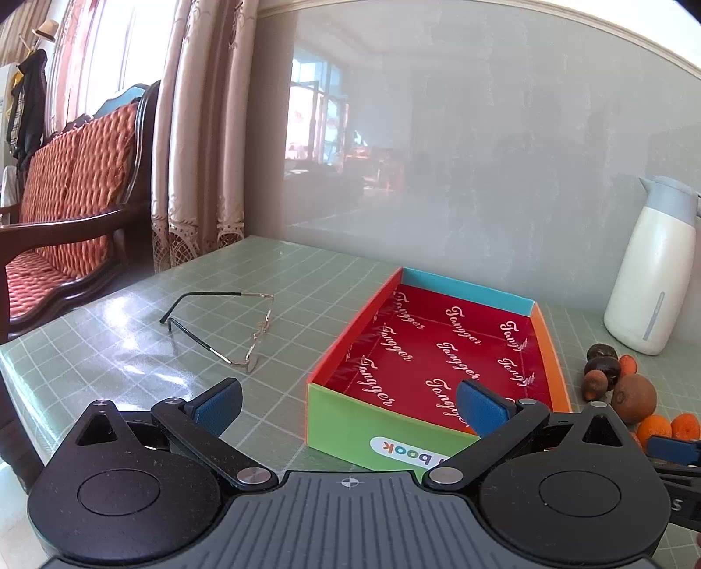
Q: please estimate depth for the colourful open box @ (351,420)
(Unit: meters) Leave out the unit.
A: 0.171
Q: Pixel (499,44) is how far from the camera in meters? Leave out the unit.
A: 0.378
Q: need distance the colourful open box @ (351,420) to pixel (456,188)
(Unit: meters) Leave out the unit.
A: 0.462
